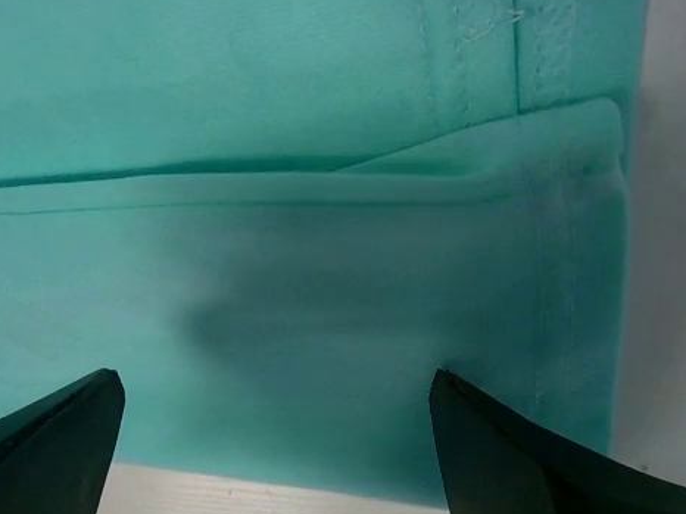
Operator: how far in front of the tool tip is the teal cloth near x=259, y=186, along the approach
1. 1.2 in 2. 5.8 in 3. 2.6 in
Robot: 1
